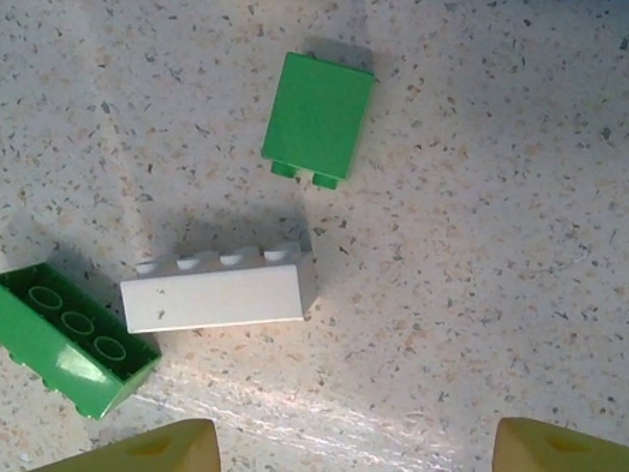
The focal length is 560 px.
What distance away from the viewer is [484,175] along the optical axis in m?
0.201

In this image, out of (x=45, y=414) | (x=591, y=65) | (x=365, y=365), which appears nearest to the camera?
(x=591, y=65)

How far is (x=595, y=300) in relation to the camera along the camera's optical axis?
0.655 ft

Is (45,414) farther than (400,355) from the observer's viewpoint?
Yes

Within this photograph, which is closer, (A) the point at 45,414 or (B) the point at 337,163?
(B) the point at 337,163

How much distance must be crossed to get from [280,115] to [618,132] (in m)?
0.121

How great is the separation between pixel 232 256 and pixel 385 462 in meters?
0.106

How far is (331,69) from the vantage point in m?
0.191

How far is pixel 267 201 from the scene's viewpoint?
21.7 cm

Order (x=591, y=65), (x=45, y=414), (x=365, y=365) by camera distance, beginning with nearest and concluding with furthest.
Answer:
(x=591, y=65)
(x=365, y=365)
(x=45, y=414)

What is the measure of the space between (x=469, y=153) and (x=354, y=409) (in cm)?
11.0

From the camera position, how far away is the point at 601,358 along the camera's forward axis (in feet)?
0.662

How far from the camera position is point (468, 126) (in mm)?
200

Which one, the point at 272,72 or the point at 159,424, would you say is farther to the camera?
the point at 159,424

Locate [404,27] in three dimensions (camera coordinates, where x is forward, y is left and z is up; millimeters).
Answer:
(200, -33, 76)

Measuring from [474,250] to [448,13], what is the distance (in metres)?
0.087

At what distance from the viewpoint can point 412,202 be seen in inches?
8.16

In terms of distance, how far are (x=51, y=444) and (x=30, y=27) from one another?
0.175 m

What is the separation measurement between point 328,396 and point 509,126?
0.412 ft

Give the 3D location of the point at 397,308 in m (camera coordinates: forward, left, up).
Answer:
(0.213, -0.032, -0.028)

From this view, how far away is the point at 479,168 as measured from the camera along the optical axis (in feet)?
0.661

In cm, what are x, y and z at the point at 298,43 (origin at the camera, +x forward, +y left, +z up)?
(20.7, 0.6, 7.2)

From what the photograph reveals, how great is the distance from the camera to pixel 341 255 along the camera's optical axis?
0.214 meters
